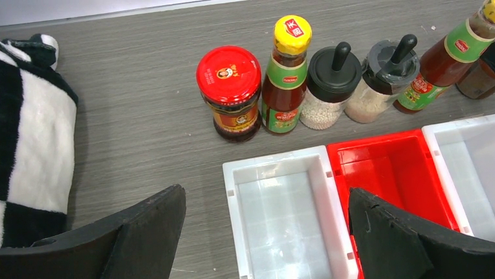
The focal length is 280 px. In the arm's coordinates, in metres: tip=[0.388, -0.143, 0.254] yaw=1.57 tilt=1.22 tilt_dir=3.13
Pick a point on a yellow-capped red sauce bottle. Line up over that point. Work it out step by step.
Yellow-capped red sauce bottle: pixel (285, 77)
Where the gripper would land: (261, 231)
Gap right in the image ≈ 0.020 m
Gap up in the image ≈ 0.132 m
Image right, in the arm's axes = (cos(yaw), sin(yaw)) = (cos(1.57), sin(1.57)) = (0.001, 1.000)
Image up, in the arm's axes = (-sin(yaw), cos(yaw)) = (-1.000, 0.001)
Move = gap right × image right + gap up × image up = 0.020 × (0.001, 1.000) + 0.132 × (-1.000, 0.001) = (-0.132, 0.020) m
Target = tip + move = (0.388, -0.143) + (-0.132, 0.020) = (0.256, -0.123) m
Length of the move = √((-0.132)² + 0.020²) = 0.134 m
Lined up already (within 0.02 m)? 0.134 ≥ 0.02, so no
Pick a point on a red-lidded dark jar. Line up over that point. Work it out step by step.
Red-lidded dark jar: pixel (228, 75)
Where the gripper would land: (261, 231)
Gap right in the image ≈ -0.036 m
Gap up in the image ≈ 0.138 m
Image right, in the arm's axes = (cos(yaw), sin(yaw)) = (cos(1.57), sin(1.57)) = (0.001, 1.000)
Image up, in the arm's axes = (-sin(yaw), cos(yaw)) = (-1.000, 0.001)
Move = gap right × image right + gap up × image up = -0.036 × (0.001, 1.000) + 0.138 × (-1.000, 0.001) = (-0.138, -0.036) m
Target = tip + move = (0.388, -0.143) + (-0.138, -0.036) = (0.250, -0.179) m
Length of the move = √((-0.138)² + (-0.036)²) = 0.143 m
Lined up already (within 0.02 m)? 0.143 ≥ 0.02, so no
